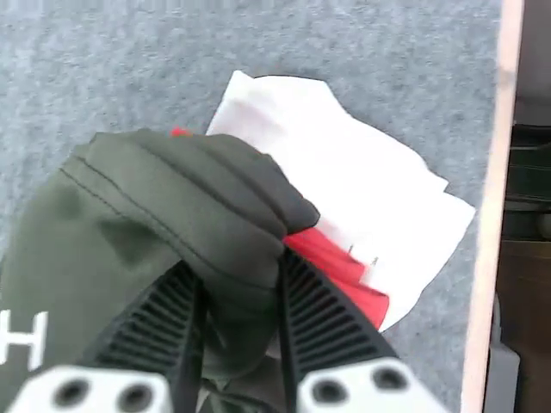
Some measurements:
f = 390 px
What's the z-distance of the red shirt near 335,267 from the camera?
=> Maybe 0.196 m.
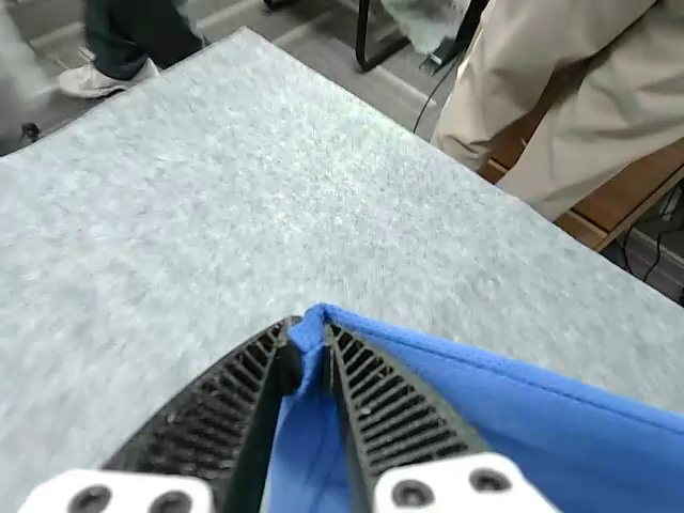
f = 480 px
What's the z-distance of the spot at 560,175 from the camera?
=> Maybe 0.760 m.
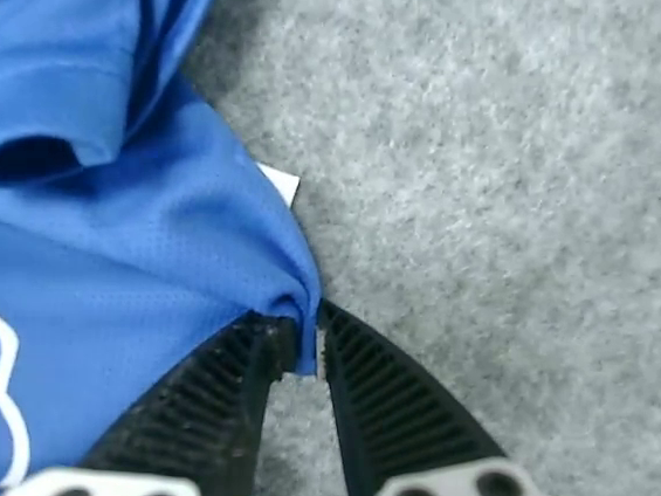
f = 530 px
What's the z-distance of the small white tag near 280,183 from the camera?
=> Maybe 0.120 m.
